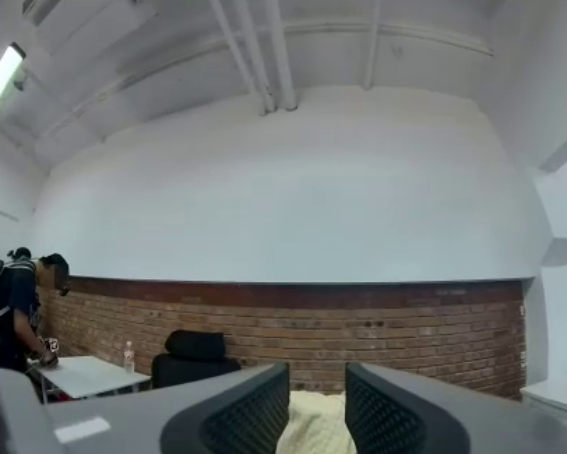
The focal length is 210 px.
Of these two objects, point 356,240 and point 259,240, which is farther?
point 259,240

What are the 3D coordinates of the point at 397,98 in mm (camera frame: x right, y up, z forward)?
(916, 1135, 1526)

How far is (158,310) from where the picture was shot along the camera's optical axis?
136.8cm

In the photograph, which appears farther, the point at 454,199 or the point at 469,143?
the point at 469,143

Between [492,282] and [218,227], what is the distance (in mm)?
1835

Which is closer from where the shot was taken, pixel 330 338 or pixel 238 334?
pixel 330 338

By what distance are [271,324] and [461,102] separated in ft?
8.046

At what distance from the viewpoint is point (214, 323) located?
124.4 cm

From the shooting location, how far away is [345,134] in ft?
4.714

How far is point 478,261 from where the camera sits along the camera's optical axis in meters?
0.903

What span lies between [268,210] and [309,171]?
0.369 meters

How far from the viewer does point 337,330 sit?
1069 mm

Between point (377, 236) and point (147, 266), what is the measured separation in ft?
5.027

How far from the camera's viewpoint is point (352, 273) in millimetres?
1057

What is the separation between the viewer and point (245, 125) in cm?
168.6

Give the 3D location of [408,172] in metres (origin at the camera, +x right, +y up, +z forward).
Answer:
(0.797, 0.381, 1.220)

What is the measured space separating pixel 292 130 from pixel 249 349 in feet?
5.041

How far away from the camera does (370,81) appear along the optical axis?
155.4cm

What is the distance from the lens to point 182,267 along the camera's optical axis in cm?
129.8

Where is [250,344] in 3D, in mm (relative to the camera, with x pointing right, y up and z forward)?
(-216, -695, 1145)

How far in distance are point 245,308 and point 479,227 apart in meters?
1.572
